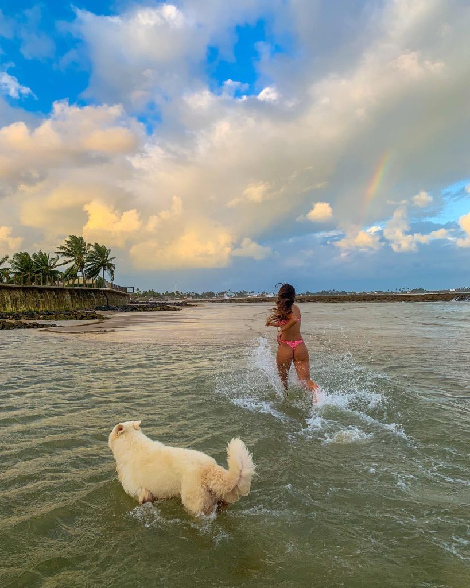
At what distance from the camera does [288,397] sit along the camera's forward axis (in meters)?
7.64

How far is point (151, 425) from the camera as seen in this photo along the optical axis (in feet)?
19.6

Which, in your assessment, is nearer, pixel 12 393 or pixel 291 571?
pixel 291 571

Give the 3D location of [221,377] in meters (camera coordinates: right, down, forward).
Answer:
(-0.36, 2.31, 9.59)

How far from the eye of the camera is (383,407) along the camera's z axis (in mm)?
6922

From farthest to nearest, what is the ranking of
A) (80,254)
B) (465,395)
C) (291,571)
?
(80,254) > (465,395) > (291,571)

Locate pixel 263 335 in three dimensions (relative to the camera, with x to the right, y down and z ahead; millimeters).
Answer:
(1742, 2526, 21078)

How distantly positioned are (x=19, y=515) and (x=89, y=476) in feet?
2.81

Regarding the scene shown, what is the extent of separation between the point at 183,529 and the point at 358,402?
497 centimetres

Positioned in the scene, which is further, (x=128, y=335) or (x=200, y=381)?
(x=128, y=335)

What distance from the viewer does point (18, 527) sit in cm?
332

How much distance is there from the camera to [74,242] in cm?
7238

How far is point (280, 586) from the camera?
2.60 metres

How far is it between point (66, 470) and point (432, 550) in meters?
4.09

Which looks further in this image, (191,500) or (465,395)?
(465,395)

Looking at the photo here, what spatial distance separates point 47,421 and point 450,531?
606 centimetres

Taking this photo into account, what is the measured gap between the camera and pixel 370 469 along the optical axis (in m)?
4.36

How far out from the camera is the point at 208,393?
7.99 meters

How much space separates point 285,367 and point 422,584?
5.20 meters

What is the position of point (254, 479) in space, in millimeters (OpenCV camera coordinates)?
(236, 2245, 4199)

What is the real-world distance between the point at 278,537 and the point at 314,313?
45.6 meters

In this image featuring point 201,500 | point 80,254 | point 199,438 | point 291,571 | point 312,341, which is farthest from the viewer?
point 80,254

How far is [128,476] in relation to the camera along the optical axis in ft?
12.5
